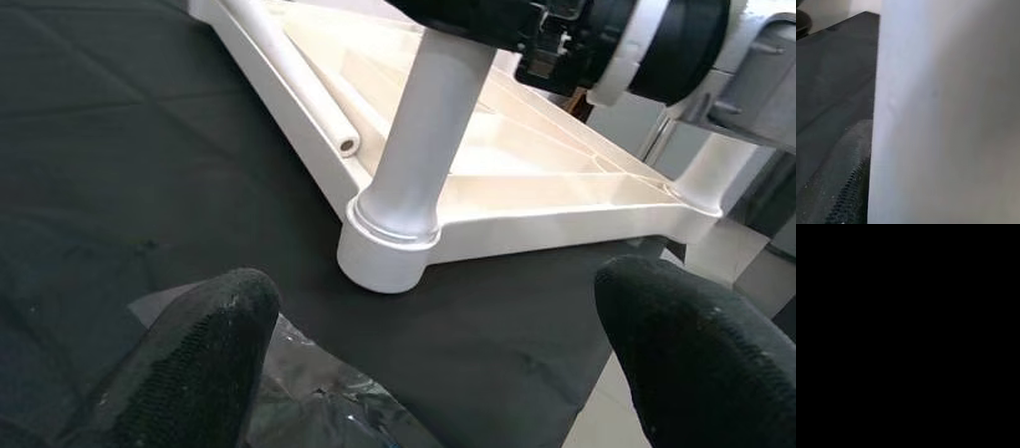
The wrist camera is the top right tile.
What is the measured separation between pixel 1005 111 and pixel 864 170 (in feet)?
0.112

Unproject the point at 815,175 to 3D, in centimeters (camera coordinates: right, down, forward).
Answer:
(-2.1, 1.5, 6.7)

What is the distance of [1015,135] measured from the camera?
0.174 feet

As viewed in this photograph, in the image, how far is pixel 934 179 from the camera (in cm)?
5.9

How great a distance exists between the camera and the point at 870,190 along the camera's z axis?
6.3 centimetres

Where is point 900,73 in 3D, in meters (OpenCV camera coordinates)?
(-0.001, -0.007, 0.054)

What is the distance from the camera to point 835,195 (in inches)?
2.44

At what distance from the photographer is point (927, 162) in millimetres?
58

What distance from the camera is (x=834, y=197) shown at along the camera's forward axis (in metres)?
0.061

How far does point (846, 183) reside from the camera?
6.4 centimetres

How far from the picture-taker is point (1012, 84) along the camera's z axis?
0.159 feet

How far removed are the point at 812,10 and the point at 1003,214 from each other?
824 millimetres

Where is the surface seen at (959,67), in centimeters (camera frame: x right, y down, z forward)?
(0.9, -0.7, 4.8)

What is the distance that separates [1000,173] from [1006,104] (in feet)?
0.049

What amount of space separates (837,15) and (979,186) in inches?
31.01

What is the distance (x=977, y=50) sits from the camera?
4.6 centimetres

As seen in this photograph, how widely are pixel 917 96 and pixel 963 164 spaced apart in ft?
0.053
